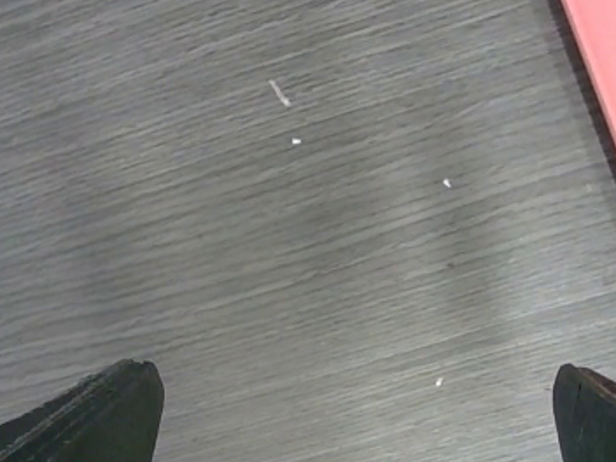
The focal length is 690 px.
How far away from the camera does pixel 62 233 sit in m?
0.265

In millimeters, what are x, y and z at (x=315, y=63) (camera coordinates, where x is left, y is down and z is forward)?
(-3, -58, 248)

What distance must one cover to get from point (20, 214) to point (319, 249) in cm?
11.3

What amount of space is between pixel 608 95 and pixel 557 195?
0.037 metres

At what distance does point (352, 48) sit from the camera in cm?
24.5

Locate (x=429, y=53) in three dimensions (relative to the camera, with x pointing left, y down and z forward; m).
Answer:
(-0.043, -0.061, 0.241)

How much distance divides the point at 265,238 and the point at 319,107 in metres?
0.051

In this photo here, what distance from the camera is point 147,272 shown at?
0.857 feet

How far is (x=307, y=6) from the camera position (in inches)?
9.72

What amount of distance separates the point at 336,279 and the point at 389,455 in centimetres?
7.0

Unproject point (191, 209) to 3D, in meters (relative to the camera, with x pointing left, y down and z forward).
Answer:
(0.042, -0.008, 0.257)

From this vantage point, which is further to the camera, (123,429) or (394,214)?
(394,214)

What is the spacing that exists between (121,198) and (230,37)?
70 millimetres

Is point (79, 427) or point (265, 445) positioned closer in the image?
point (79, 427)

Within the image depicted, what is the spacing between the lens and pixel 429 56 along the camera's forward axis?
0.241m

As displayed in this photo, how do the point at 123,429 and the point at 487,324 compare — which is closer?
the point at 123,429

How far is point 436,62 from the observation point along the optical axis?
0.241 meters

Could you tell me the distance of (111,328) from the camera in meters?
0.265

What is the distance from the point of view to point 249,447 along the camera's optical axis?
0.260 m

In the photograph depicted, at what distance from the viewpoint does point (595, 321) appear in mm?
238

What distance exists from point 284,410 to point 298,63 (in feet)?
0.415
